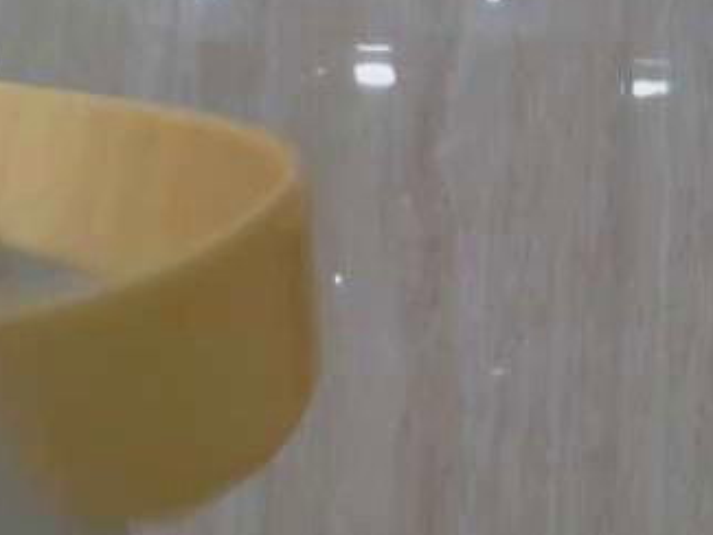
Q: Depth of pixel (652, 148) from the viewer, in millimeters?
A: 379 mm
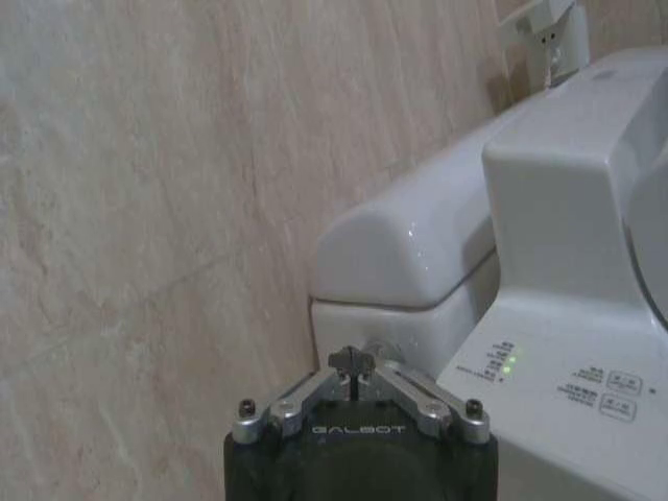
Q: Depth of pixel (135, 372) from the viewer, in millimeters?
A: 242 mm
